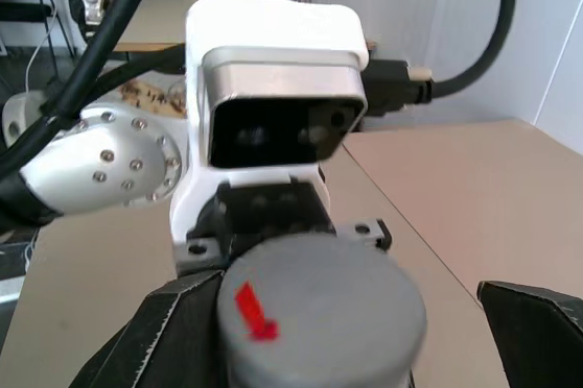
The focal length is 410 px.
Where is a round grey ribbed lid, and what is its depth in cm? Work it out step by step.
Position in the image: (348, 313)
Edge pixels: (220, 322), (424, 311)
Apparent span = sqrt((424 - 220)^2 + (322 - 311)^2) = 204 px
Actual span: about 4.5 cm
Distance = focal length * actual span / apparent span = 410 * 4.5 / 204 = 9.0 cm
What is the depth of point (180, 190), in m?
0.16
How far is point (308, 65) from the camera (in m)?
0.10
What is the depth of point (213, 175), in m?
0.14
